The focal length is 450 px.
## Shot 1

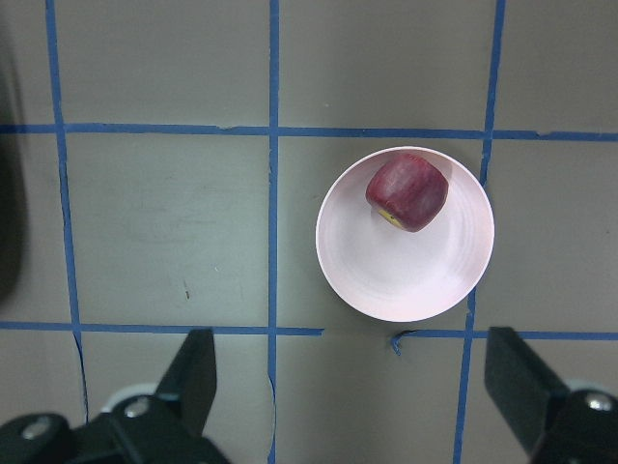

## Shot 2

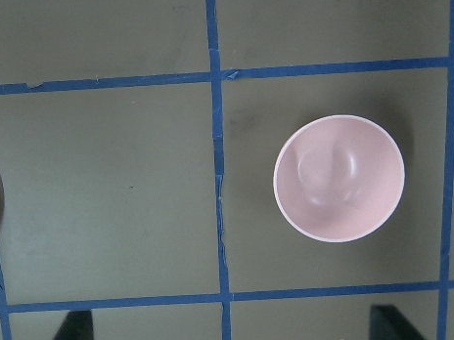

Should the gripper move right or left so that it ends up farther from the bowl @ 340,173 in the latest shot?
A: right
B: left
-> B: left
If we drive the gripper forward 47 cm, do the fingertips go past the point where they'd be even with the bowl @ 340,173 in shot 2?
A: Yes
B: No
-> A: Yes
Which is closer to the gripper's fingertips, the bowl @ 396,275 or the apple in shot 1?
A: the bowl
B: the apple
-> B: the apple
